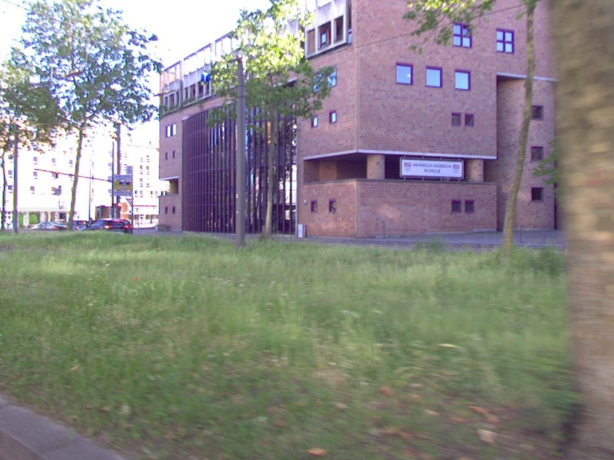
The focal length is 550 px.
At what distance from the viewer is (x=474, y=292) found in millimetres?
9037

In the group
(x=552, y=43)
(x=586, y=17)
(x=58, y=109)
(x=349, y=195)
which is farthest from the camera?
(x=349, y=195)

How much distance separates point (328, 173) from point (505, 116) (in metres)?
15.4

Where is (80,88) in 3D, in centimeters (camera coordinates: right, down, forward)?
(-1309, -797, 3232)

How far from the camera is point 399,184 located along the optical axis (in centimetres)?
4044

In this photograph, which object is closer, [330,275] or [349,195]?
[330,275]

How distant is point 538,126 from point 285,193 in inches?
855

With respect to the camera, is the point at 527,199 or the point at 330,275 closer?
the point at 330,275

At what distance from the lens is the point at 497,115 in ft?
148

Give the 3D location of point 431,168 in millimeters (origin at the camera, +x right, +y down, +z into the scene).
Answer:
(9493, -4564, 41455)

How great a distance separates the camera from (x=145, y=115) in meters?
34.4

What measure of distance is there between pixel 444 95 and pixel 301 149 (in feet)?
39.7

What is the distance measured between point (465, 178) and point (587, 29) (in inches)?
1795

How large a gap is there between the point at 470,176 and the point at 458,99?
5917 mm

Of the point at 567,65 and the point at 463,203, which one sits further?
the point at 463,203

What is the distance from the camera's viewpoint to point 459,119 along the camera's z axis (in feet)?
138

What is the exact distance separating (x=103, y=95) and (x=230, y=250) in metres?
16.3

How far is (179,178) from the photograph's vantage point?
215 ft

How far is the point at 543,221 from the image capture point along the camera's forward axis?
44.6 meters

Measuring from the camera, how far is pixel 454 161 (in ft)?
147

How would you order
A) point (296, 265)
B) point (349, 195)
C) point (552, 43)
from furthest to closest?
point (349, 195)
point (296, 265)
point (552, 43)

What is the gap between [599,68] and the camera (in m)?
2.35

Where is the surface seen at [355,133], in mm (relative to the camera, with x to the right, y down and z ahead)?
(3492, -6756, 39386)
